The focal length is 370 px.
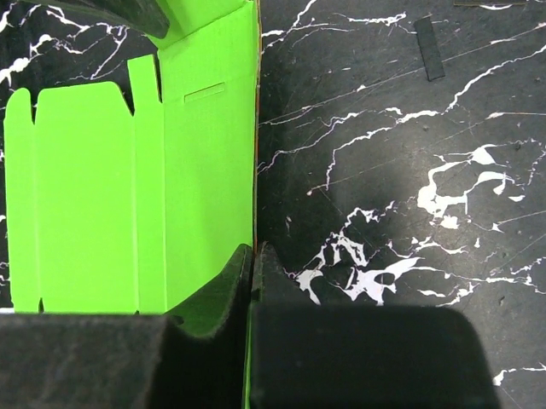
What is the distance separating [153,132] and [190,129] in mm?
36

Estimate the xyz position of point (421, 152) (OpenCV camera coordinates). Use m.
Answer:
(0.072, -0.025, 0.179)

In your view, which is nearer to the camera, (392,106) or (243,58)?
(243,58)

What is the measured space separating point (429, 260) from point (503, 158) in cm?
5.8

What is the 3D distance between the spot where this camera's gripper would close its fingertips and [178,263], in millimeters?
63

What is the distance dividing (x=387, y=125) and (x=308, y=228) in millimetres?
66

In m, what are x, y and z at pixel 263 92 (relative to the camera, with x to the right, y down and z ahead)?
(-0.005, -0.061, 0.201)

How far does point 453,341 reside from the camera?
3.2cm

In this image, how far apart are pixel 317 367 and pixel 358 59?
0.598ft

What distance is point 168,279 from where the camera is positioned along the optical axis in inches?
7.95

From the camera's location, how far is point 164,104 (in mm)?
197

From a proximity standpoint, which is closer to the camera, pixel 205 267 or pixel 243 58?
pixel 243 58

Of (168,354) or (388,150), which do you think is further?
(388,150)

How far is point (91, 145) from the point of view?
22.8cm

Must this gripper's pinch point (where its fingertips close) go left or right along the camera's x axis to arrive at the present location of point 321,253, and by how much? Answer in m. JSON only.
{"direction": "right", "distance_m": 0.033}

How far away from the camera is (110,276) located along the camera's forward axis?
8.91 inches

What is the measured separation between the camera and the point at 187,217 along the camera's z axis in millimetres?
187

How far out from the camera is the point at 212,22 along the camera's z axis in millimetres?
164

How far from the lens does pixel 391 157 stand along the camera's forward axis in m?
0.183

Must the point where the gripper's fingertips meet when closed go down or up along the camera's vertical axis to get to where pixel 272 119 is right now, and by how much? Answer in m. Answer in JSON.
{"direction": "up", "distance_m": 0.065}

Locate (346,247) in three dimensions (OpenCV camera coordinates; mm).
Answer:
(38, 22, 190)

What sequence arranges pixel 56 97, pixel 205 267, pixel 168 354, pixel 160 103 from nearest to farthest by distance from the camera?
1. pixel 168 354
2. pixel 205 267
3. pixel 160 103
4. pixel 56 97

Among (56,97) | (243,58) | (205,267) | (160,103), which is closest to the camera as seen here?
(243,58)

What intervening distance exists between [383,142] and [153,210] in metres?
0.129

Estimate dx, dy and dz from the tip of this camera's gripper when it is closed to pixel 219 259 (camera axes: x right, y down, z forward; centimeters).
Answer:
(-1.7, 0.6, 2.2)

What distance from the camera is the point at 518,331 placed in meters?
0.169

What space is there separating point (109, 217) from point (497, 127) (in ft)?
0.706
